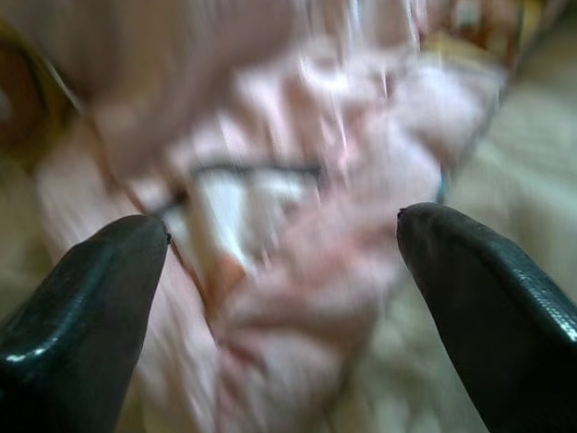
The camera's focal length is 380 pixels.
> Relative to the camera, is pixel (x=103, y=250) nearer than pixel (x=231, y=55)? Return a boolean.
True
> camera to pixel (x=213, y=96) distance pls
15.3cm.
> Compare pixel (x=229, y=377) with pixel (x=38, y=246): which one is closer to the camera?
Pixel (x=229, y=377).
